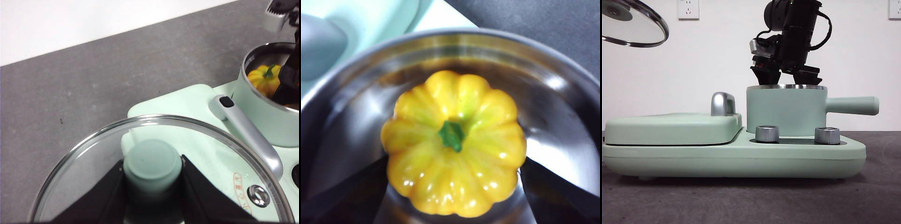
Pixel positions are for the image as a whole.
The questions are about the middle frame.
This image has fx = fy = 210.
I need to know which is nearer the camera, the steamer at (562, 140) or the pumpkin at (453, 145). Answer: pumpkin
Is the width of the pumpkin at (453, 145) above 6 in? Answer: No.
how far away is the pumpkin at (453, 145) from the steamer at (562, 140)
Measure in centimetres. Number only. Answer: 9.5
